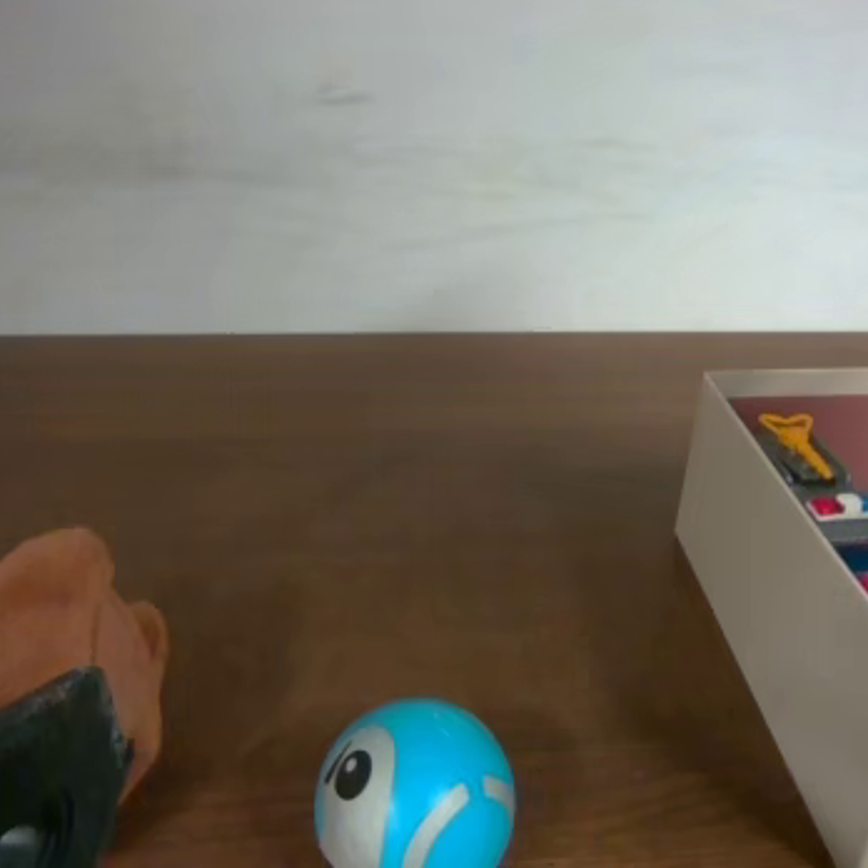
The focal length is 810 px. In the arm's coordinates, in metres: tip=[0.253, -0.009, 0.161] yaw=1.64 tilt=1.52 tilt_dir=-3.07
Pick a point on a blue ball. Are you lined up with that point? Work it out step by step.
Blue ball: at (417, 776)
Where the gripper would land if it went straight down: below the picture
Error right in the picture ≈ -0.021 m
Error up in the picture ≈ 0.079 m
Picture right, in the arm's axes = (cos(yaw), sin(yaw)) = (cos(1.64), sin(1.64)) = (-0.069, 0.998)
Picture up, in the arm's axes = (-sin(yaw), cos(yaw)) = (-0.998, -0.069)
Move = error right * picture right + error up * picture up = -0.021 * (-0.069, 0.998) + 0.079 * (-0.998, -0.069) = (-0.077, -0.026) m
Target = tip + move = (0.253, -0.009) + (-0.077, -0.026) = (0.176, -0.035) m
Distance to move = sqrt((-0.077)^2 + (-0.026)^2) = 0.081 m
Lined up (within 0.02 m)? 0.081 >= 0.02, so no
